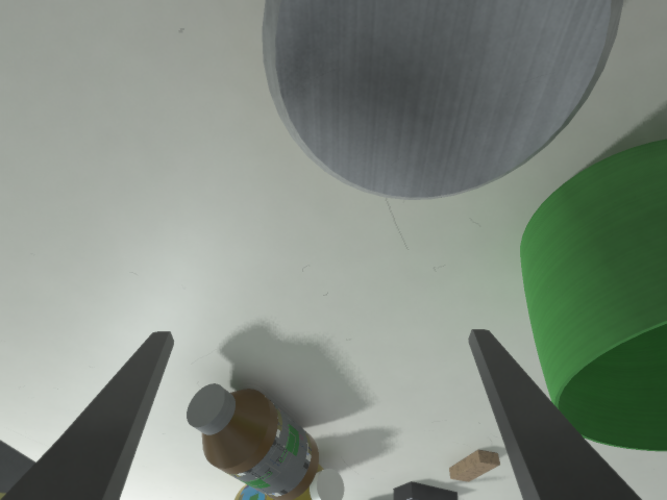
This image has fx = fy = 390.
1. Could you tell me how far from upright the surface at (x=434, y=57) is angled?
90 degrees
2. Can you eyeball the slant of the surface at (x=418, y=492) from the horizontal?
90 degrees
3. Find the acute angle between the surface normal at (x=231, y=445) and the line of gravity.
42 degrees
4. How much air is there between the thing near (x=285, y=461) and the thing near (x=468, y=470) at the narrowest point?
6 inches
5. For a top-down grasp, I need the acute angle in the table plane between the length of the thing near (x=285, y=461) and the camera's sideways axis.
67 degrees
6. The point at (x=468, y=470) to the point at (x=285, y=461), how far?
7 inches
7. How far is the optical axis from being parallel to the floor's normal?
45 degrees
